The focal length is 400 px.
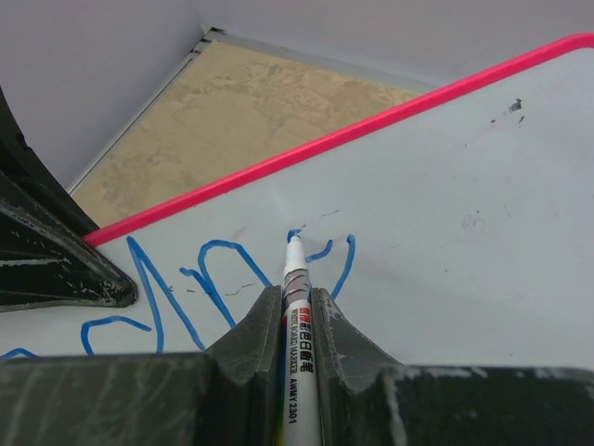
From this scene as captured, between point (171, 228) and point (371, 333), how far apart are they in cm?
11.9

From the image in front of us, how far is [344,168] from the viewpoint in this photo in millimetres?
183

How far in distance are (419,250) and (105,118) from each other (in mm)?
612

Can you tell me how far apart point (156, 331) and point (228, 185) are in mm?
86

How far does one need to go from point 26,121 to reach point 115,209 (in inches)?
6.88

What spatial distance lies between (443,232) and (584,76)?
0.094 meters

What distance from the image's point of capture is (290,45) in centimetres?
63.5

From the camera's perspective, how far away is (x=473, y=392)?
0.033m

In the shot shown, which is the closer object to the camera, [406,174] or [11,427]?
[11,427]

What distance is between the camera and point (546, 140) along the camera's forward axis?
0.620ft

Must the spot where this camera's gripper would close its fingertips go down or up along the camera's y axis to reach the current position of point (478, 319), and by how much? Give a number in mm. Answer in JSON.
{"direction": "down", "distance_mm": 26}

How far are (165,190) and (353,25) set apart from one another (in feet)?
1.105

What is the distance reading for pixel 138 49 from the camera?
0.659 m

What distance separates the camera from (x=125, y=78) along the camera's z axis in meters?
0.658

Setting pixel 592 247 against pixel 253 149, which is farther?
pixel 253 149

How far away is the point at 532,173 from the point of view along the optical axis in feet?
0.639

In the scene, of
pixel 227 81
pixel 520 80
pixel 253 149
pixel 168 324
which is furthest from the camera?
pixel 227 81

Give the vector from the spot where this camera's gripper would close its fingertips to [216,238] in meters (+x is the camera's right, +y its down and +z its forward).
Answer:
(-0.038, -0.021, 0.041)

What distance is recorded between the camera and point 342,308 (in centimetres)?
21.1

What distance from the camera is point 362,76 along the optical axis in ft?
1.859

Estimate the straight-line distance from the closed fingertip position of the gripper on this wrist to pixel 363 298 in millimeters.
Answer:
72

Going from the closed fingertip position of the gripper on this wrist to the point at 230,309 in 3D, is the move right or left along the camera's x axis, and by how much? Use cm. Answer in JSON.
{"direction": "left", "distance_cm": 3.4}

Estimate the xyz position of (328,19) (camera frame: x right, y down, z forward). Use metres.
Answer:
(0.043, -0.281, 0.557)

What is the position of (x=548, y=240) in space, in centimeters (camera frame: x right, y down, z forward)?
(13.4, 0.9, 21.0)

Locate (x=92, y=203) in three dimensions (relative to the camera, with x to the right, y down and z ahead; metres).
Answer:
(-0.290, -0.027, 0.575)

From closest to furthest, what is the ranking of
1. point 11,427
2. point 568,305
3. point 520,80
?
point 11,427
point 520,80
point 568,305

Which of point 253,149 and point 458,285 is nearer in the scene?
point 458,285
